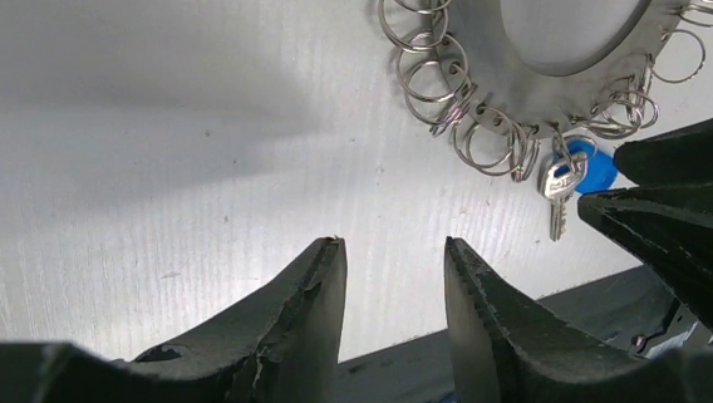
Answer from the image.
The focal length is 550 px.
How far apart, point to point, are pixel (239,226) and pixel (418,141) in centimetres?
7.0
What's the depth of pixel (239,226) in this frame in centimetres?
18.2
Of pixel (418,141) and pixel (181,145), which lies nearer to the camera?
pixel (181,145)
